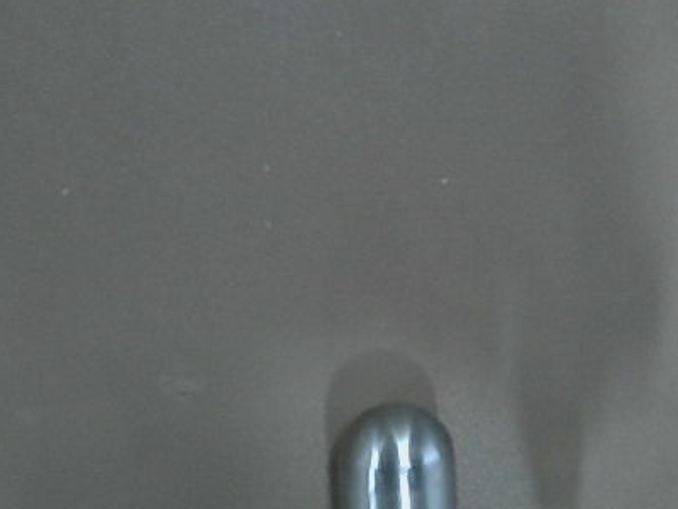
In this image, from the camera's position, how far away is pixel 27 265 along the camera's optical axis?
159 millimetres

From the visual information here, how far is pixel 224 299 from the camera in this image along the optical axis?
0.532 feet

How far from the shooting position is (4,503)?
0.169 meters

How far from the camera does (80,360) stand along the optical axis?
0.164 metres

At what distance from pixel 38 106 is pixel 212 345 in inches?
2.26

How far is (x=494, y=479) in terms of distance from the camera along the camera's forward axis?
0.173 metres

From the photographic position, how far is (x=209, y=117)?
0.155 metres

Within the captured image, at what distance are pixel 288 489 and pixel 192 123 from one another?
81 millimetres

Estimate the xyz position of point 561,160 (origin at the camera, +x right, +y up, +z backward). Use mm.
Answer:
(45, 19, -159)

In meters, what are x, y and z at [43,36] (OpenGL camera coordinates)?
(-0.055, 0.041, -0.151)

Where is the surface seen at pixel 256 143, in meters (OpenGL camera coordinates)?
(-0.016, 0.022, -0.156)

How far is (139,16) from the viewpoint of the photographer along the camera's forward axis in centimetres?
15.1

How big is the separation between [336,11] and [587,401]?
0.098 metres

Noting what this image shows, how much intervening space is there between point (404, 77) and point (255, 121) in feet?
0.100

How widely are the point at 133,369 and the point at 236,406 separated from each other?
23 mm

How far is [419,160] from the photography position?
0.520ft

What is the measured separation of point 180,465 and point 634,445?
101 millimetres

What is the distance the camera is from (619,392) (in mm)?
170
